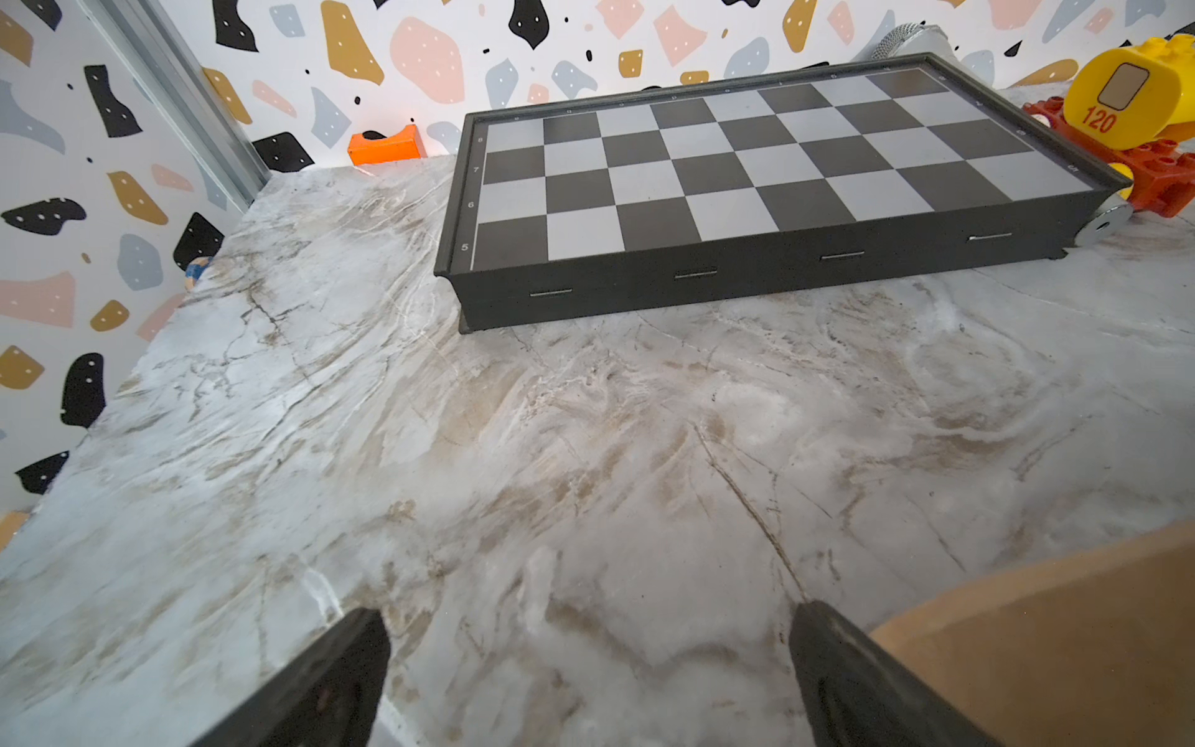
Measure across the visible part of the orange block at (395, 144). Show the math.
Real size ≈ 6.4 cm
Endpoints: (348, 154), (422, 139)
Apparent size = √((422 - 348)² + (154 - 139)²) = 76 px
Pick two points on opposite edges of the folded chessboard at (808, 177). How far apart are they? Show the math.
Real size ≈ 35.0 cm
Endpoints: (442, 225), (1072, 143)
Apparent size = √((1072 - 442)² + (225 - 143)²) = 635 px
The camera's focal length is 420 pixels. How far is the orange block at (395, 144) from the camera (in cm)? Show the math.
Depth = focal length × real size / apparent size = 420 × 6.4 / 76 = 35.4 cm
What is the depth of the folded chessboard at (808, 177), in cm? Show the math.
Depth = focal length × real size / apparent size = 420 × 35.0 / 635 = 23.1 cm
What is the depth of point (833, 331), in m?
0.223
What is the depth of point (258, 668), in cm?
15.4
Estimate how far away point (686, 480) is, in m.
0.182
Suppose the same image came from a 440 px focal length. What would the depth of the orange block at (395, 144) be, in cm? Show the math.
Depth = focal length × real size / apparent size = 440 × 6.4 / 76 = 37.1 cm
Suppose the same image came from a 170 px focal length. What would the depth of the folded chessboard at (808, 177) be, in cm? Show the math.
Depth = focal length × real size / apparent size = 170 × 35.0 / 635 = 9.4 cm
